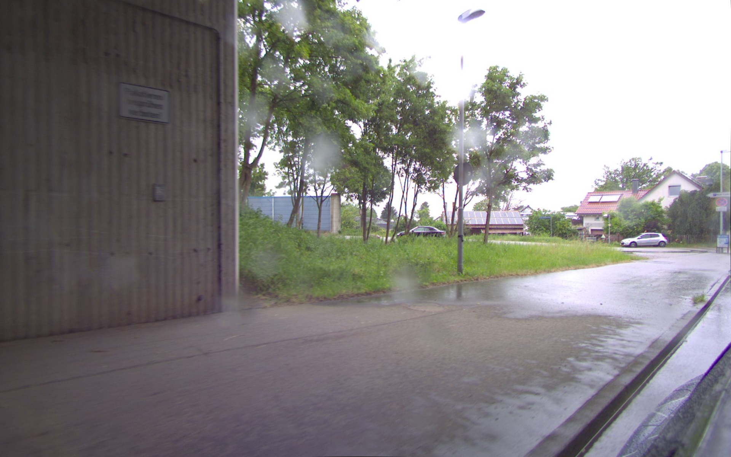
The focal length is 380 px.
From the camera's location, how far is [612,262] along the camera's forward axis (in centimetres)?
1479

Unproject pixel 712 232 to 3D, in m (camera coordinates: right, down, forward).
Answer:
(38.23, 0.90, 41.08)

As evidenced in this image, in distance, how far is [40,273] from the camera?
4.31 m

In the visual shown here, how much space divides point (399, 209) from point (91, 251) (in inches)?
631

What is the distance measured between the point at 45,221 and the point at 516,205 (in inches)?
2357

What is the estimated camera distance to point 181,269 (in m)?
5.21

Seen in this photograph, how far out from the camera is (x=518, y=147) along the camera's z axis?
1811 cm

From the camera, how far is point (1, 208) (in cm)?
410

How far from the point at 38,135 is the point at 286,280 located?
4341mm

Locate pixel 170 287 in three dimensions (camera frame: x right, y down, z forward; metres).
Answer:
(-2.57, 0.83, 5.12)

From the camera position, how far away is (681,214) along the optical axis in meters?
42.4

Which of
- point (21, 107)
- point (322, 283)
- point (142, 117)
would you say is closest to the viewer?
point (21, 107)

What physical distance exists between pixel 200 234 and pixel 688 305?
8319mm

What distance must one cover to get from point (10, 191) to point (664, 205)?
55.8 m

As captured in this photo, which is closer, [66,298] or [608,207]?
[66,298]

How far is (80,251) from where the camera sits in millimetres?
4537

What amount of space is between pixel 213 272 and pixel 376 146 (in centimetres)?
1218

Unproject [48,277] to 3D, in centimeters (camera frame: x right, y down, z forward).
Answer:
(-359, 59, 436)

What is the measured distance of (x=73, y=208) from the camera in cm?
449

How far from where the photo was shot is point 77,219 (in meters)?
4.50

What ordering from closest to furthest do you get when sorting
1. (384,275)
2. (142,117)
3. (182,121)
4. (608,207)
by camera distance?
(142,117) → (182,121) → (384,275) → (608,207)

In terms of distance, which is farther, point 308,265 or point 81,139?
point 308,265

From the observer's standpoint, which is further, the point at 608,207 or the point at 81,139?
the point at 608,207
